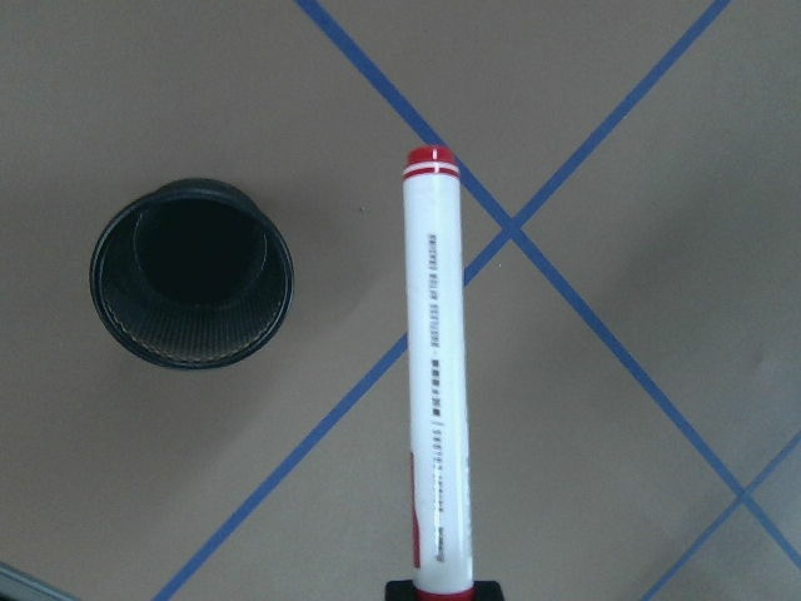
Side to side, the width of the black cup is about 0.091 metres.
